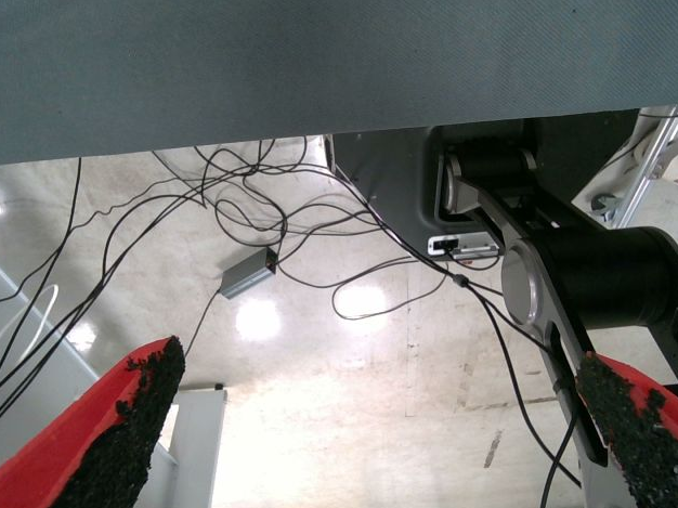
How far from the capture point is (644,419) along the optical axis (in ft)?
0.242

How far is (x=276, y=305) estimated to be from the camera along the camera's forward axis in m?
1.646

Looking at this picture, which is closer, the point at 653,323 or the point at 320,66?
the point at 320,66

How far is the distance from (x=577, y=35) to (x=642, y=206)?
145.3 cm

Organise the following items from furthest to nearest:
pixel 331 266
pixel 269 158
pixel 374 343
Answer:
1. pixel 374 343
2. pixel 331 266
3. pixel 269 158

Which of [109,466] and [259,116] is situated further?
[259,116]

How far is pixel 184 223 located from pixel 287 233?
32.6 centimetres

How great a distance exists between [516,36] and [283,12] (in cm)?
9.2

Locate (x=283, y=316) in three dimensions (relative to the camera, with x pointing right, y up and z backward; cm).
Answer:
(-22.4, -25.3, -169.3)

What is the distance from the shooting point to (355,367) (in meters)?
1.988

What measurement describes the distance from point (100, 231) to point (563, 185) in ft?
4.349

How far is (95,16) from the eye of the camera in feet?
0.503

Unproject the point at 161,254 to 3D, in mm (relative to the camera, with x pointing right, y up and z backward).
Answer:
(-599, 0, -1426)

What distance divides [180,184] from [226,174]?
14.5 centimetres

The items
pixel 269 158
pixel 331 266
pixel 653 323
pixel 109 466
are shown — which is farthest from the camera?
pixel 331 266

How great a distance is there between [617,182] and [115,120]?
1.478m

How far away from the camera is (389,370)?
6.659 ft

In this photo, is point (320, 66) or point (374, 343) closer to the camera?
point (320, 66)

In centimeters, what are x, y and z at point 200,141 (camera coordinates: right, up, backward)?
(-6.1, 5.0, -18.7)

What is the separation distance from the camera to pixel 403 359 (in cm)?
195.8

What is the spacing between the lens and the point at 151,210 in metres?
1.284

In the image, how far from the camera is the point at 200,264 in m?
1.472

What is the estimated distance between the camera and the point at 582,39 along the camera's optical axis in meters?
0.169
